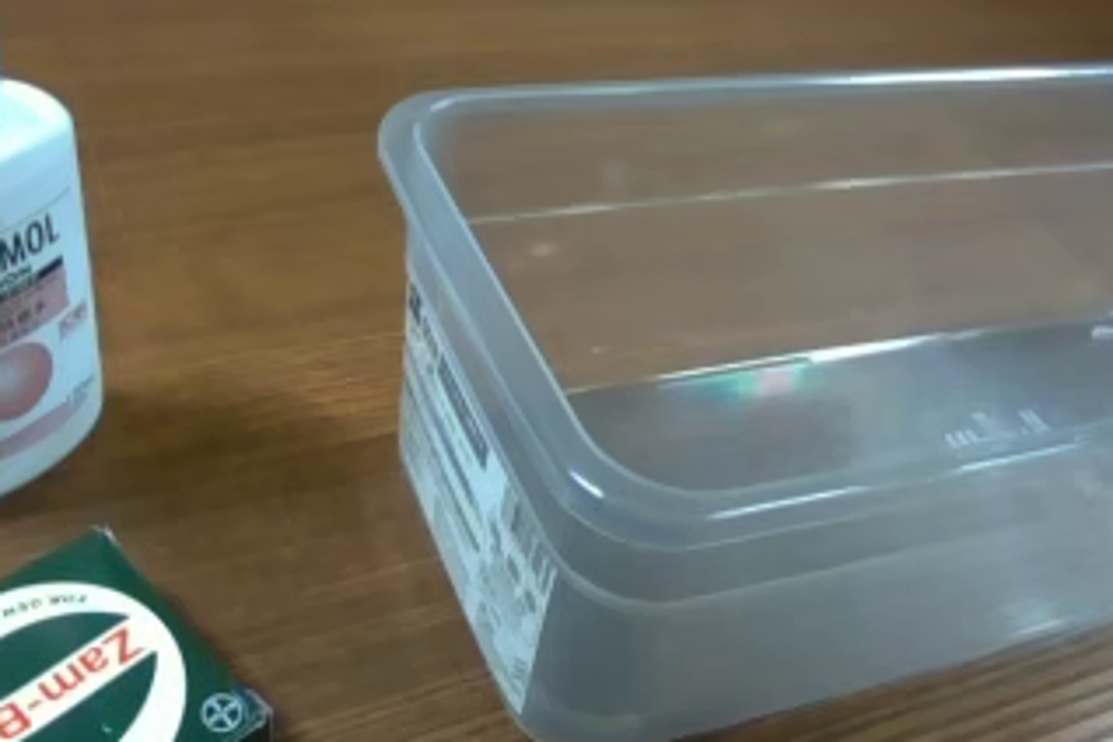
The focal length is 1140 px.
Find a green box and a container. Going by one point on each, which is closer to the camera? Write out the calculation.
Green box: at (50, 705), depth ≈ 21.5 cm
Container: at (922, 362), depth ≈ 37.8 cm
Compare the depths: 21.5 < 37.8
Closer: green box
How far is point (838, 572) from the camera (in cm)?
22.7
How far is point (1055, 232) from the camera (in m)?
0.364
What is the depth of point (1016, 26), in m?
0.610
